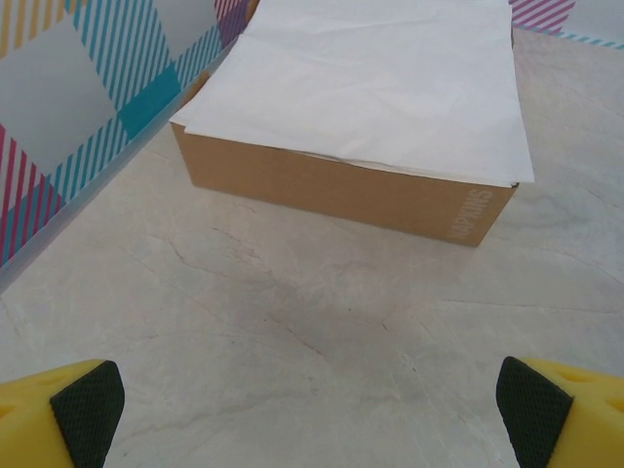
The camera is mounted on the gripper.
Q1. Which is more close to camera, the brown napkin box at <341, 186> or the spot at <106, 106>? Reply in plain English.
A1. Of the brown napkin box at <341, 186> and the spot at <106, 106>, the shallower in depth is the brown napkin box at <341, 186>.

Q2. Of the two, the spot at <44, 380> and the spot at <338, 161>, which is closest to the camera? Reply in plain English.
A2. Between the spot at <44, 380> and the spot at <338, 161>, the one closer to the camera is the spot at <44, 380>.

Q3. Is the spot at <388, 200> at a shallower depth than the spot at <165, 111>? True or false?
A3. True.

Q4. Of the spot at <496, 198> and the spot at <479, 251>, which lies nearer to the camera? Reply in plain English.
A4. Of the spot at <496, 198> and the spot at <479, 251>, nearest the camera position is the spot at <496, 198>.

